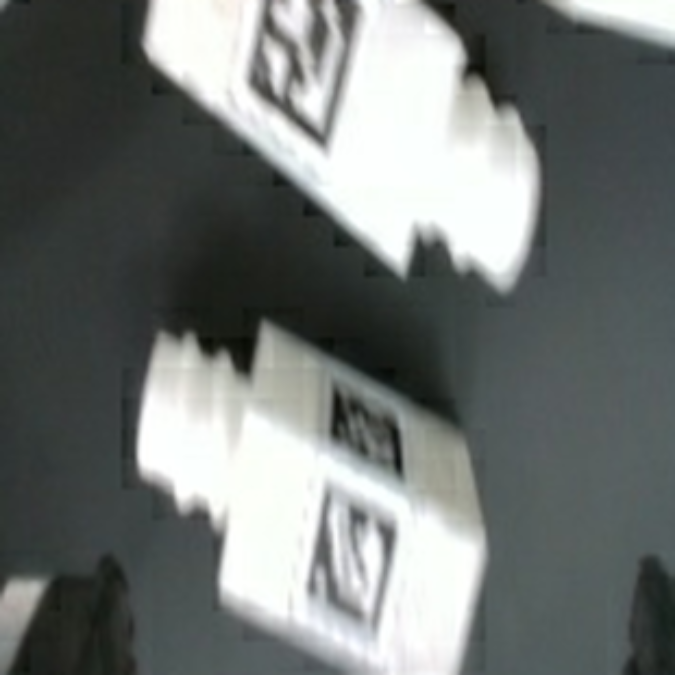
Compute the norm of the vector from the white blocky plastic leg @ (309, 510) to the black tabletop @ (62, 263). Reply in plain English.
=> The distance of the white blocky plastic leg @ (309, 510) from the black tabletop @ (62, 263) is about 8.2 cm.
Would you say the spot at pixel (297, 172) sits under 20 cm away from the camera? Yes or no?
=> yes
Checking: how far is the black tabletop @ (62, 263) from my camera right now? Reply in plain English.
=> The black tabletop @ (62, 263) lies at roughly 17.1 cm from the camera.
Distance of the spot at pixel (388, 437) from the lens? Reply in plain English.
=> The distance between the lens and the spot at pixel (388, 437) is 16.2 cm.
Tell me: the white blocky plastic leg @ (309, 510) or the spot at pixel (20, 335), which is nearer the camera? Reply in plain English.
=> Between the spot at pixel (20, 335) and the white blocky plastic leg @ (309, 510), the nearer to the camera turns out to be the white blocky plastic leg @ (309, 510).
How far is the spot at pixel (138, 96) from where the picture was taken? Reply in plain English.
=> In this image, the depth of the spot at pixel (138, 96) is roughly 16.0 cm.
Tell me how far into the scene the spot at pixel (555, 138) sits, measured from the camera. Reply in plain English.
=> The range from the camera to the spot at pixel (555, 138) is 15.9 cm.
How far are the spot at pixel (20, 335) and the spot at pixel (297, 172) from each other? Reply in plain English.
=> A string stretched from the spot at pixel (20, 335) to the spot at pixel (297, 172) would measure 9.1 cm.
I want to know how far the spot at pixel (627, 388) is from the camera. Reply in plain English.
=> From the viewpoint of this photo, the spot at pixel (627, 388) is 17.4 cm away.
